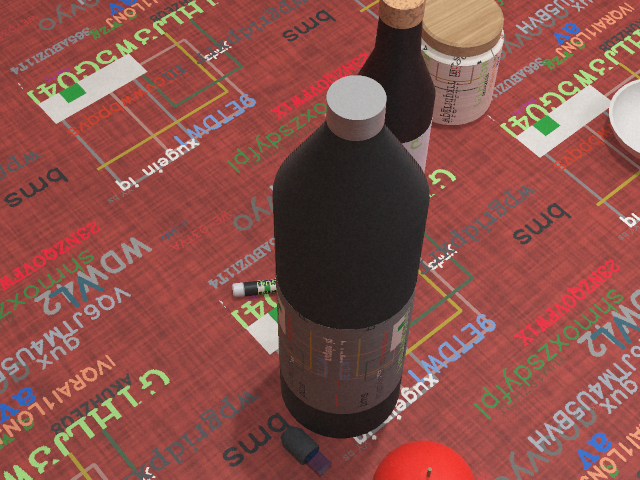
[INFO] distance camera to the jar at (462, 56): 86.9 cm
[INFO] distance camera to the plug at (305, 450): 75.3 cm
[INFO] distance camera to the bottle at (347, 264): 58.8 cm
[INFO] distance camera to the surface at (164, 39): 99.6 cm
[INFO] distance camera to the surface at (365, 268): 59.2 cm
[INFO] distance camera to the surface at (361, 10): 102.0 cm
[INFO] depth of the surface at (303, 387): 72.8 cm
